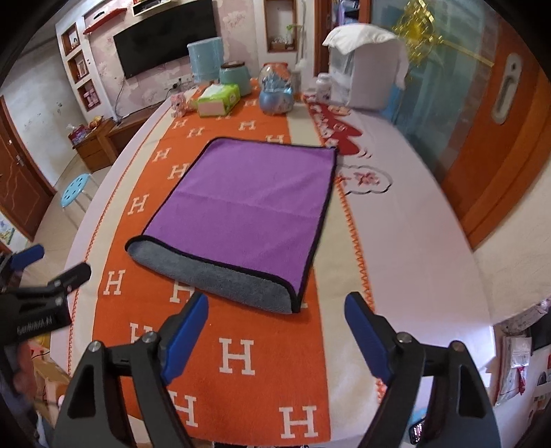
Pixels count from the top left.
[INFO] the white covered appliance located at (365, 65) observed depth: 41 cm
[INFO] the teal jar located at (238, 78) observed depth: 56 cm
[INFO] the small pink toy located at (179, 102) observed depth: 55 cm
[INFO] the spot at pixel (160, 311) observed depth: 26 cm
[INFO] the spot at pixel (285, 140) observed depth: 46 cm
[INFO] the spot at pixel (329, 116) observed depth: 53 cm
